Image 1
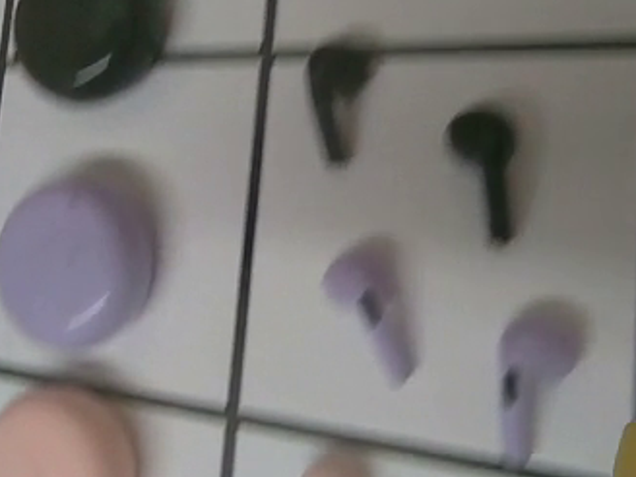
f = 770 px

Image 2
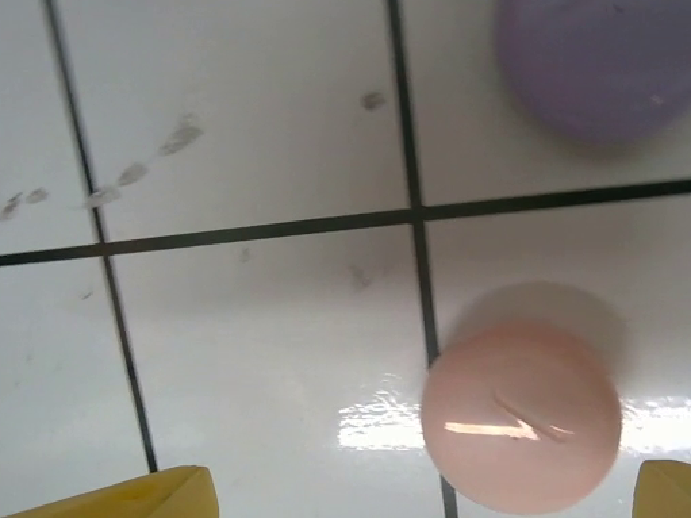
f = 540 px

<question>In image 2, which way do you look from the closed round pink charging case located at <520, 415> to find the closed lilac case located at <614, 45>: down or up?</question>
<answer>Up.</answer>
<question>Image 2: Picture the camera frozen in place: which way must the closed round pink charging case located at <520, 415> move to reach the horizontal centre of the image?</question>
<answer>Left.</answer>
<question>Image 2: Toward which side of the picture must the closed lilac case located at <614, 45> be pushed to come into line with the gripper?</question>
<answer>Left.</answer>
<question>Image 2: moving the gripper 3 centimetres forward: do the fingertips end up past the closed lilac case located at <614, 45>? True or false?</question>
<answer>False.</answer>
